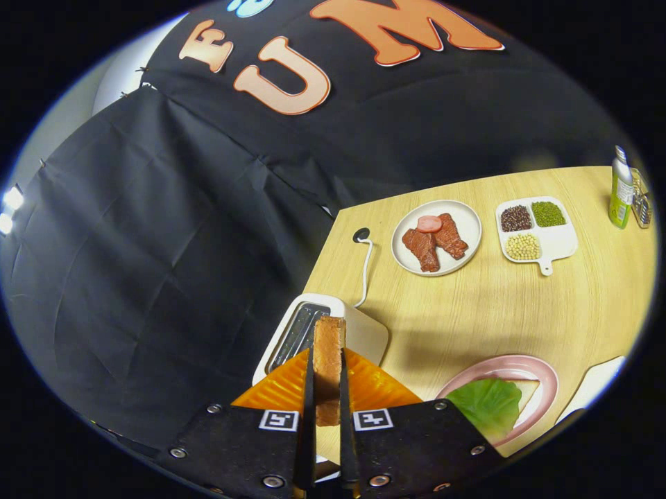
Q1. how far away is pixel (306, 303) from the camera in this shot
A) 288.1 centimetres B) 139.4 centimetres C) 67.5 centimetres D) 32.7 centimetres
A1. D

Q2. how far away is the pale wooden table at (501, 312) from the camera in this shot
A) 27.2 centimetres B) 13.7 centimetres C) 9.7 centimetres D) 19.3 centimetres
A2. A

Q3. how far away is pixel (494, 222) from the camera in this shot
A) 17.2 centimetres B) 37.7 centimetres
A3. B

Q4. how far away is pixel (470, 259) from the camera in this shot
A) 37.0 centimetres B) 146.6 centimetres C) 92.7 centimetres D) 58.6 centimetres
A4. A

